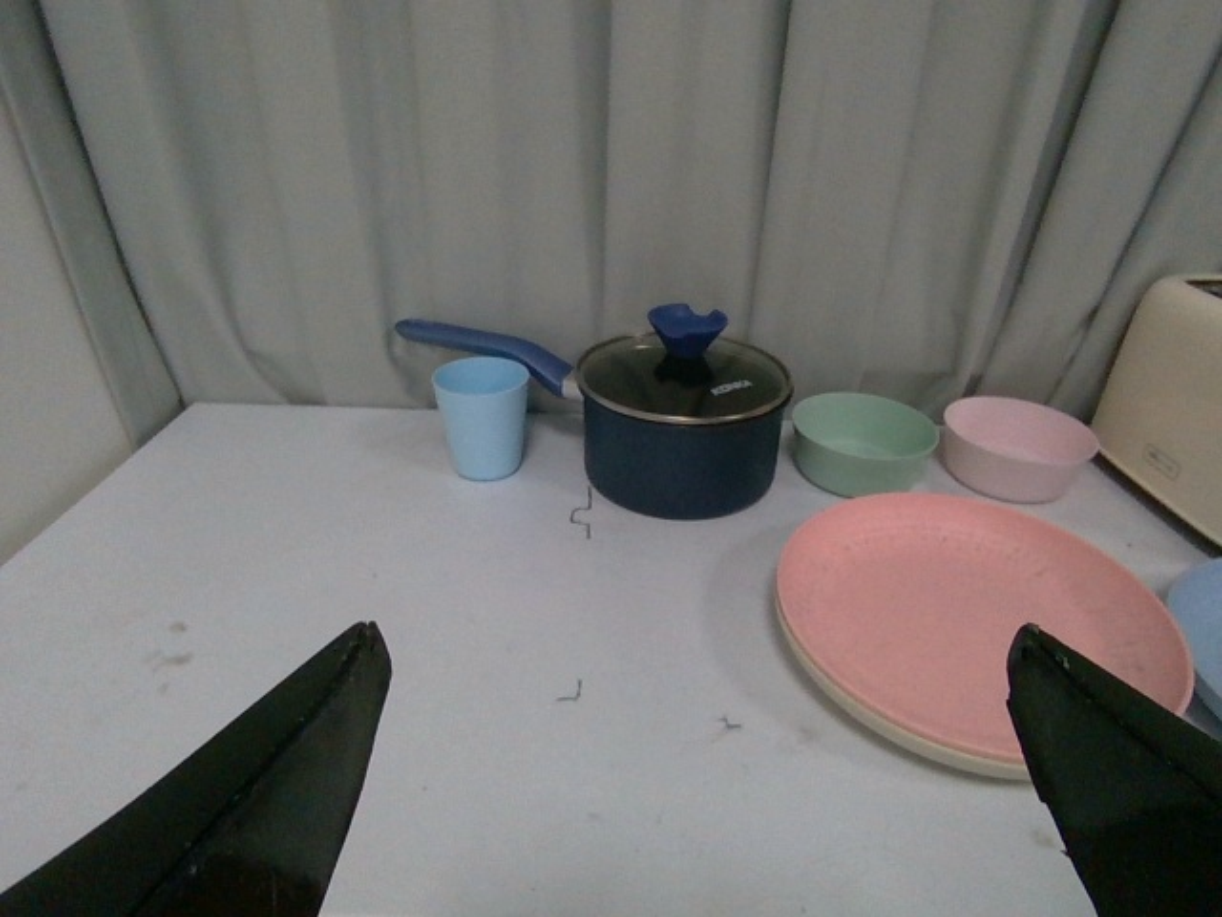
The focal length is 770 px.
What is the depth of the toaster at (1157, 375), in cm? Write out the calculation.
True span: about 17.7 cm
Edge pixels: (1157, 281), (1157, 499)
Span in pixels = 499 - 281 = 218 px
Distance = focal length * true span / span in pixels = 770 * 17.7 / 218 = 62.5 cm
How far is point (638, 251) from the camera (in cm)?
62.3
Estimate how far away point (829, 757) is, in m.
0.396
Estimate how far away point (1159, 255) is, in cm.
61.1
